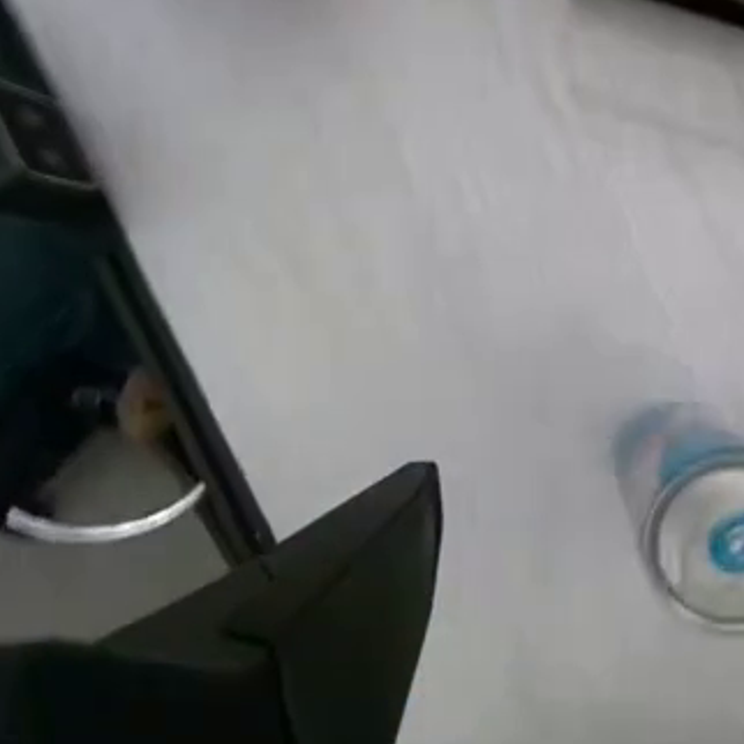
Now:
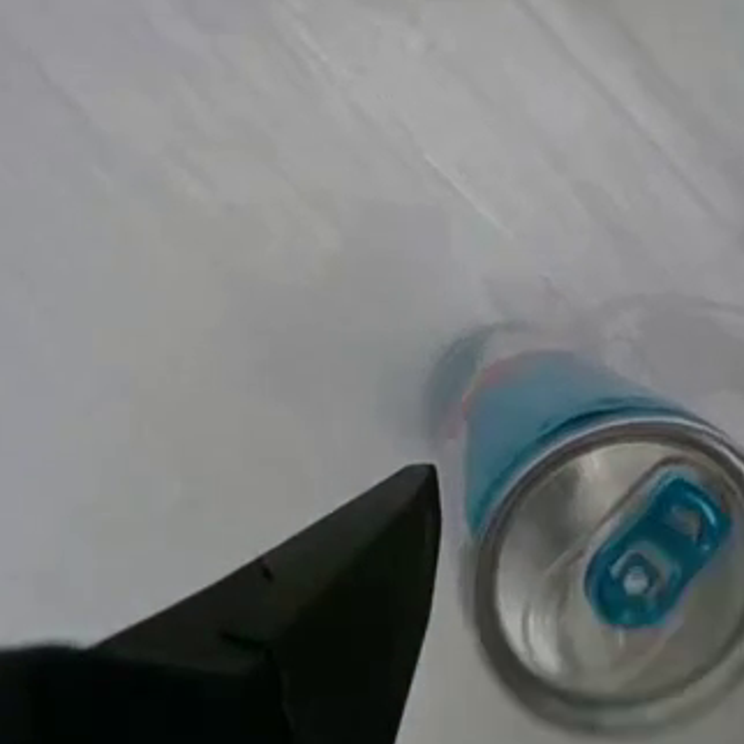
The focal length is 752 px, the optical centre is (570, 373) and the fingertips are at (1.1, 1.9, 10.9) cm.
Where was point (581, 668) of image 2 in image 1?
[693, 588]
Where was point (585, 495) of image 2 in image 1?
[722, 493]
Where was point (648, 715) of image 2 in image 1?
[718, 627]
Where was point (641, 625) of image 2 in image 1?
[732, 571]
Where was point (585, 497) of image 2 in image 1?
[722, 494]
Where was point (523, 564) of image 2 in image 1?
[677, 520]
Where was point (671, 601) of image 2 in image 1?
out of view
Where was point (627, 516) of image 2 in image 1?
[740, 510]
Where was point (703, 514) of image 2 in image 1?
out of view
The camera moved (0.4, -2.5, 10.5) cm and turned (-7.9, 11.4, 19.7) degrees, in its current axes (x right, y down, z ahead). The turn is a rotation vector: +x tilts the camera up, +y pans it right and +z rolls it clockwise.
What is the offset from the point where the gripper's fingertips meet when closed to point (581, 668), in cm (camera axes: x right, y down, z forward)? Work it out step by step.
Match in image 1: (693, 588)
Lens distortion: small
Corrected for the turn = (693, 588) rotated by (7.9, -11.4, -19.7) degrees = (589, 452)
Parallax in y = 452 - 668 = -216 px
Pixels from centre = 452 - 373 = 79 px
Depth = (focal length · move down - pixels from centre · move ahead) / parallax = (752 · (-2.5) - 79 · 10.5) / (-216) = (-1880 - 829.5) / (-216) = -2709.5 / (-216) = 12.5 cm
Right of the camera = (x - centre x) · depth / focal length = (581 - 570) · 12.5 / 752 = 0.2 cm
Down from the camera = (y - centre y) · depth / focal length = (668 - 373) · 12.5 / 752 = 4.9 cm
Offset = (right, down, depth) - fingertips = (0.2, 4.9, 12.5) - (1.1, 1.9, 10.9) = (-0.9, 3.0, 1.6) cm
If I closed now, would that point be between the fingertips? no
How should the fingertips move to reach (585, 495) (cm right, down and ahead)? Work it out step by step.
Match in image 1: (722, 493)
Lens distortion: small
Corrected for the turn = (722, 493) rotated by (7.9, -11.4, -19.7) degrees = (585, 357)
Parallax in y = 357 - 495 = -138 px
Pixels from centre = 357 - 373 = -16 px
Depth = (focal length · move down - pixels from centre · move ahead) / parallax = (752 · (-2.5) - (-16) · 10.5) / (-138) = (-1880 - (-168)) / (-138) = -1712 / (-138) = 12.4 cm
Right of the camera = (x - centre x) · depth / focal length = (585 - 570) · 12.4 / 752 = 0.2 cm
Down from the camera = (y - centre y) · depth / focal length = (495 - 373) · 12.4 / 752 = 2.0 cm
Offset = (right, down, depth) - fingertips = (0.2, 2.0, 12.4) - (1.1, 1.9, 10.9) = (-0.9, 0.1, 1.5) cm
If I closed now, would that point be between the fingertips? maybe
